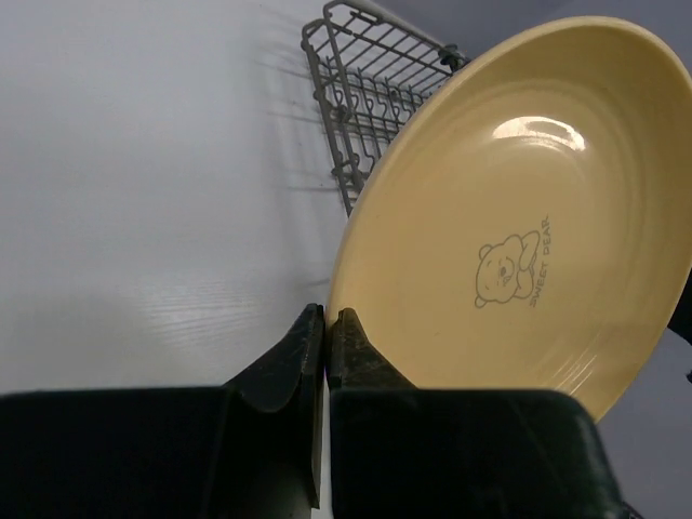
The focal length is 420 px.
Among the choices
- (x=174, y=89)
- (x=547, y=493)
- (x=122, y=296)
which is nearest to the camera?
(x=547, y=493)

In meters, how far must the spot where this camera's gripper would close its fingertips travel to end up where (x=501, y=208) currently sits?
0.08

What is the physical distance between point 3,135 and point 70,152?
0.04 metres

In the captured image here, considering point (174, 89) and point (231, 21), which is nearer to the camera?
point (174, 89)

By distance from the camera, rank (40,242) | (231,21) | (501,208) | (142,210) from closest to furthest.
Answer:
(501,208) < (40,242) < (142,210) < (231,21)

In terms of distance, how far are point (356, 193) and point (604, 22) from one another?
0.38 meters

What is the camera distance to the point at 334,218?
47.4 centimetres

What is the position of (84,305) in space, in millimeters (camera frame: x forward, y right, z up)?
(285, -179, -27)

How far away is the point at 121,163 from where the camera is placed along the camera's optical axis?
323 mm

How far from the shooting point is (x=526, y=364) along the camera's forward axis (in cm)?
21.1

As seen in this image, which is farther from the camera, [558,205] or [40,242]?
[40,242]

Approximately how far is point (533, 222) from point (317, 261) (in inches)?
11.05

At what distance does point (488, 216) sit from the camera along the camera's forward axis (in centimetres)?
17.1

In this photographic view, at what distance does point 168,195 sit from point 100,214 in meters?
0.06

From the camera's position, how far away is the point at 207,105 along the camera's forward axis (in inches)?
15.36

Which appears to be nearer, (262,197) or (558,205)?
(558,205)

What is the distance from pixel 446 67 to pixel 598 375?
0.60 meters

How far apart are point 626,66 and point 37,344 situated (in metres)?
0.34

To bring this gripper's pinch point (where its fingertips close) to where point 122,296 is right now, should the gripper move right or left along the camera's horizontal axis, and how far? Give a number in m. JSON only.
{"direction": "left", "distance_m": 0.157}

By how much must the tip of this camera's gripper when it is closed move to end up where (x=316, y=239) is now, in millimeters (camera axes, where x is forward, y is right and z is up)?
(296, -29, 44)

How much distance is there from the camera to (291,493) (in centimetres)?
6.8

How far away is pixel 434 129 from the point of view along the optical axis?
0.14 metres

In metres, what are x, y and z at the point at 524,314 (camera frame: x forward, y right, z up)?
(0.200, 0.083, -0.023)

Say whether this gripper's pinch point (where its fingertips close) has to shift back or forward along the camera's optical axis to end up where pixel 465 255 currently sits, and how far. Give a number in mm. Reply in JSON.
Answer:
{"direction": "forward", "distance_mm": 23}

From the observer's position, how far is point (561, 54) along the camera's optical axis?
145 mm

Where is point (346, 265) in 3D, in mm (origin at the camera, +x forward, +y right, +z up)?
(138, -1, 0)

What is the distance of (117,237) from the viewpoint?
30.9cm
